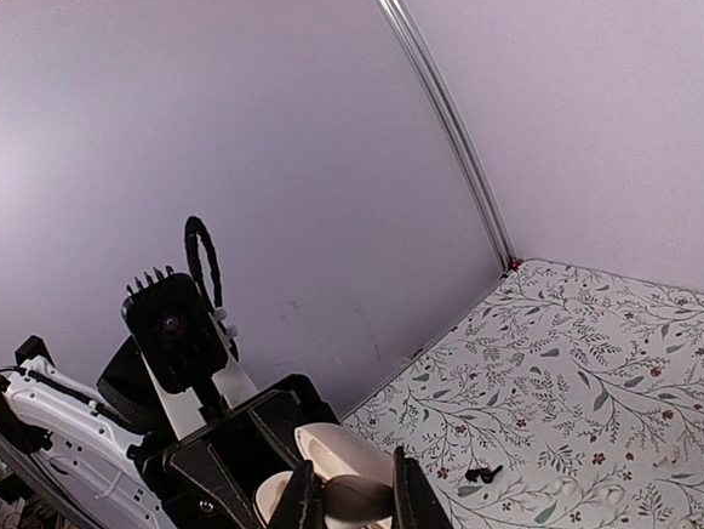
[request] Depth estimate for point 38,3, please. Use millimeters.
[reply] Its depth is about 438 mm.
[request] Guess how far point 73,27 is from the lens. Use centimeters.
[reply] Close to 47.6 cm.
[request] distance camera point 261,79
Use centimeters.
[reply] Its depth is about 62.2 cm.
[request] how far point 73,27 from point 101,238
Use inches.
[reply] Just about 13.7 in.
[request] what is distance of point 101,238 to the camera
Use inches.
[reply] Depth: 21.9 in.
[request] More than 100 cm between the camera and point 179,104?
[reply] no
